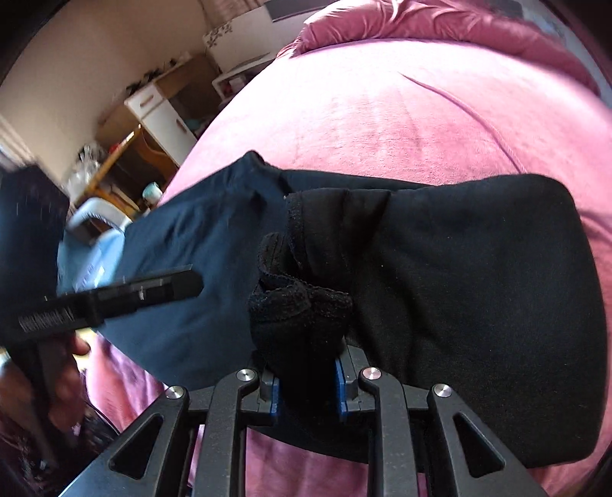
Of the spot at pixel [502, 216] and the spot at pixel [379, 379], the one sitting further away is the spot at pixel [502, 216].
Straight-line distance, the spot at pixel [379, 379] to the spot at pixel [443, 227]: 9.8 cm.
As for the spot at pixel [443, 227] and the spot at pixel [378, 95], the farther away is the spot at pixel [378, 95].
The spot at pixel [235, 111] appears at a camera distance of 43.5 cm.
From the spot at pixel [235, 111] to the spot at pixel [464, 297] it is 54.9 cm.
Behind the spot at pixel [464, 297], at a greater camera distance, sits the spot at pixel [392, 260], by 2.3 cm.
